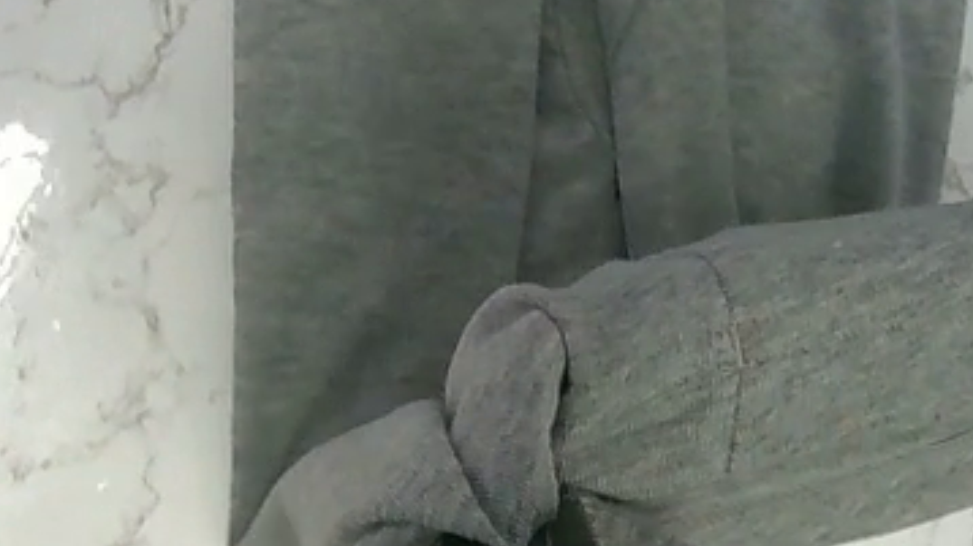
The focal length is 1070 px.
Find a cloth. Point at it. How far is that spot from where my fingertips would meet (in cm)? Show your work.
Where the fingertips would meet: pixel (519, 512), depth ≈ 14.9 cm
Cloth: pixel (762, 395), depth ≈ 15.6 cm
Ahead = object depth − fingertip depth = 15.6 − 14.9 = 0.7 cm
Right of the fingertips ≈ 3.6 cm
Down from the fingertips ≈ -1.6 cm
Total distance = √(ahead² + right² + down²) = √(0.7² + 3.6² + (-1.6)²) = 4.0 cm
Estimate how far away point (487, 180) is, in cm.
27.0
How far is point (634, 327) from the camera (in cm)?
15.0
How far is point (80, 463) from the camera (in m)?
0.265
